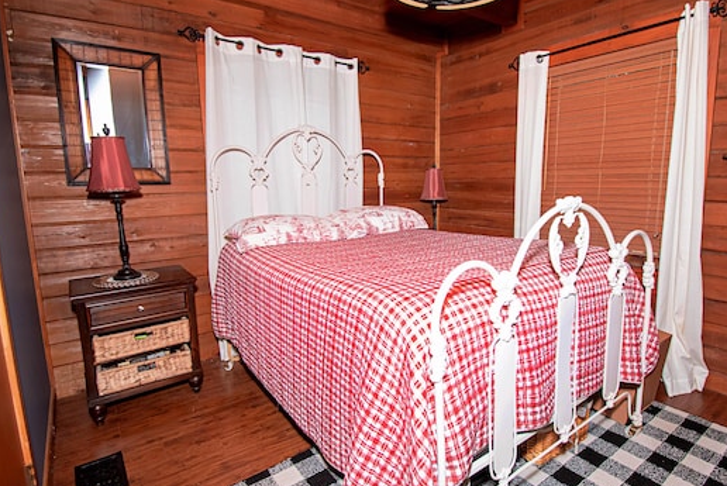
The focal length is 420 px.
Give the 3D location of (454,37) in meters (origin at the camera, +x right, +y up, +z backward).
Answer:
(0.81, 1.83, -3.73)

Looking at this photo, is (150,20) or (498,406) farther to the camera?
(150,20)

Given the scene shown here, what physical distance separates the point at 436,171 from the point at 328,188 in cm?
93

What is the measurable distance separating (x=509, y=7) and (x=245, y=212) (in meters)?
2.48

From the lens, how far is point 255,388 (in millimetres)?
2551

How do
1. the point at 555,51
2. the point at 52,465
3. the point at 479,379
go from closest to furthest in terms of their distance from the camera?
1. the point at 479,379
2. the point at 52,465
3. the point at 555,51

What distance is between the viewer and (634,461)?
1805 millimetres

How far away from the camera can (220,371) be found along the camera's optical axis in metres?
2.77

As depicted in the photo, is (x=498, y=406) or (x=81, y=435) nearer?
(x=498, y=406)

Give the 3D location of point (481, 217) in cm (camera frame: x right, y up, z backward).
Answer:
(102, 22, -363)

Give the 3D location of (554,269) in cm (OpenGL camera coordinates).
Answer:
(68, -9, -148)

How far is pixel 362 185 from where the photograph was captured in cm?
347

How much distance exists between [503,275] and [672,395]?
6.44ft

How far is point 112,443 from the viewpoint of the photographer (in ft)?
6.71

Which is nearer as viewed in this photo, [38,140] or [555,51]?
[38,140]

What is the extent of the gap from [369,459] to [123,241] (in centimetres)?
184

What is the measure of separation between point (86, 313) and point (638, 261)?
315 cm

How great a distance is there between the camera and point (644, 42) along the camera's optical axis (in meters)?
2.52

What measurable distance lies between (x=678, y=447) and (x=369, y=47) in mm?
3293

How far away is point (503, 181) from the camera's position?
3423 mm

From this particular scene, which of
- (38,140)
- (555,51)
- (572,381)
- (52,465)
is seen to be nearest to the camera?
(572,381)

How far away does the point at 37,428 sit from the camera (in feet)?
5.64

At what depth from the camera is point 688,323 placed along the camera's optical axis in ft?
7.85
